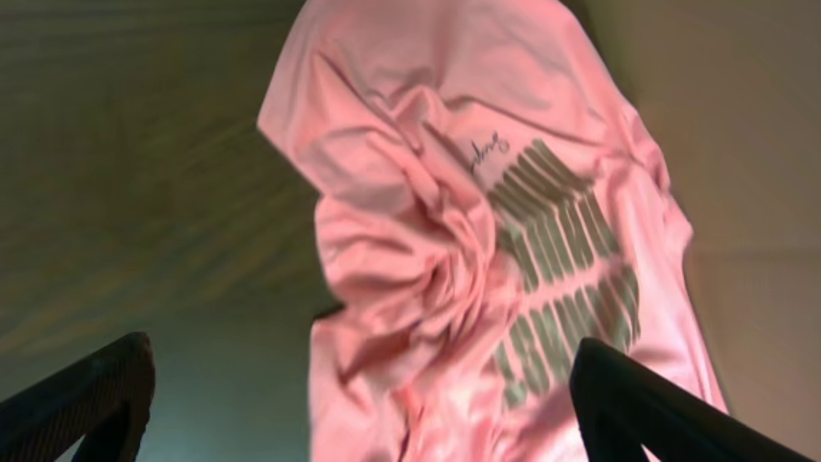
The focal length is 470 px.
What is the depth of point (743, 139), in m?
0.33
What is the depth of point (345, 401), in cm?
33.3
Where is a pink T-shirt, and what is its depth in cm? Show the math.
Position in the image: (449, 118)
Edge pixels: (316, 226), (665, 171)
Size in the image = √((665 − 316)² + (226 − 171)²) = 353 px
Real size ≈ 29.2 cm
Depth = focal length × real size / size in the image = 470 × 29.2 / 353 = 38.9 cm
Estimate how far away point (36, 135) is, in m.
0.33
